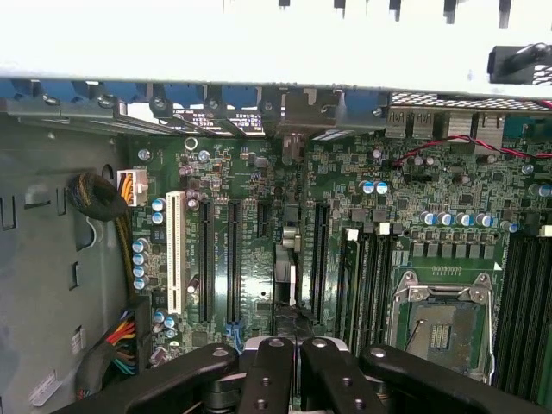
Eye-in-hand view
Seen from the camera, pixel 98,183 lies further off than pixel 27,287 by about 4.4 centimetres.
Pixel 323,173 appears at a camera distance of 23.8 centimetres.
Pixel 479,208 is at a depth of 24.3 centimetres.
The distance from the camera to pixel 50,287 is 16.8 centimetres.
For pixel 89,194 versus pixel 242,237, the deeper object is pixel 242,237.
